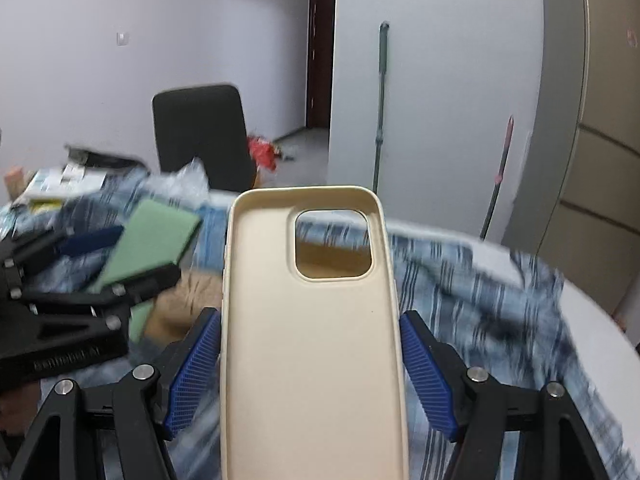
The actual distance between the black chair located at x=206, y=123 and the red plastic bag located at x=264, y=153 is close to 58 inches.
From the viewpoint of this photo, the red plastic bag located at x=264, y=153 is 96 inches away.
